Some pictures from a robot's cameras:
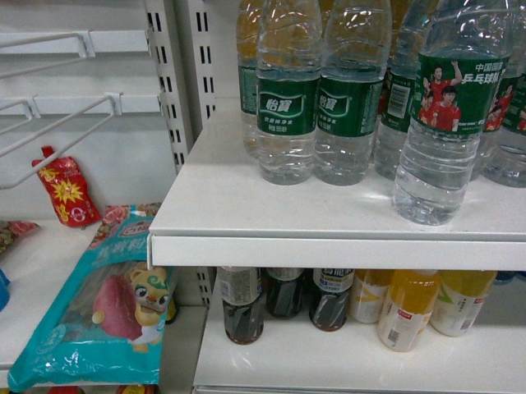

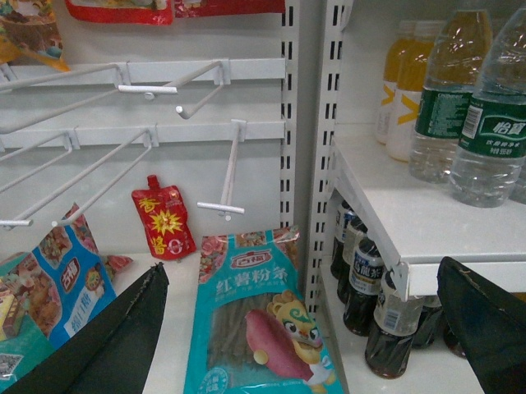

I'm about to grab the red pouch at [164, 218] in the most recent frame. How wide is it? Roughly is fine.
0.09 m
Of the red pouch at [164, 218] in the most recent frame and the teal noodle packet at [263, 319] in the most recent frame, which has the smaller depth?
The teal noodle packet
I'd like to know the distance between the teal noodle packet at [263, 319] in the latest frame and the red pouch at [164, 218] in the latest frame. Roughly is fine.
0.29 m
